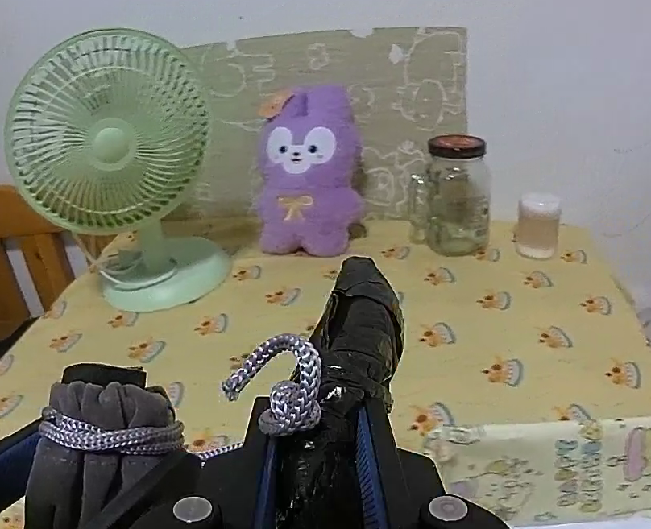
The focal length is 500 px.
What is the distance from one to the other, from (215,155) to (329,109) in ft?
0.655

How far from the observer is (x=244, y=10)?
24.41 inches

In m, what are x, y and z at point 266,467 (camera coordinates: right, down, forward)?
(-0.012, 0.040, 0.092)

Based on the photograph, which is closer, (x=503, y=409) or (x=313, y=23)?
(x=503, y=409)

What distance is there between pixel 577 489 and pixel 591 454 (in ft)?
0.090

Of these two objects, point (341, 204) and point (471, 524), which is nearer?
point (471, 524)

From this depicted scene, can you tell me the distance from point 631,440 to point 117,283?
1.846ft

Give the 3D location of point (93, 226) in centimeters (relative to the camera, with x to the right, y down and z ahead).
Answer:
(-24.7, -4.3, 49.0)

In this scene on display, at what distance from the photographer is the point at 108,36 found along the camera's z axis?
40.1 centimetres

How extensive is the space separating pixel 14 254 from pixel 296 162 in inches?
25.02

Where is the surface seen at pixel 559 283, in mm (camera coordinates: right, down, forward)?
(275, 19, 538)

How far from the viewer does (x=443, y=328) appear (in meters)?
0.482

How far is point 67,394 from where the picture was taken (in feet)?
0.398

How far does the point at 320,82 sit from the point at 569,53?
0.352m

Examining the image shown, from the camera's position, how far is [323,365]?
0.120m

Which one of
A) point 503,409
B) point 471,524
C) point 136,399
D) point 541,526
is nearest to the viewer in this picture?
point 471,524

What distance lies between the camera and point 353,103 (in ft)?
2.179

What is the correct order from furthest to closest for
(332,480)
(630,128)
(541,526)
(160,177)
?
(630,128), (160,177), (541,526), (332,480)

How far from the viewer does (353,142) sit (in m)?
0.627

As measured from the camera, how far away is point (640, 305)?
2.397 ft

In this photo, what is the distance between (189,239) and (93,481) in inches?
23.27

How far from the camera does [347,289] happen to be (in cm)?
14.4

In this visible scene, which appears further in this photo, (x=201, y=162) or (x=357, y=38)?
(x=357, y=38)
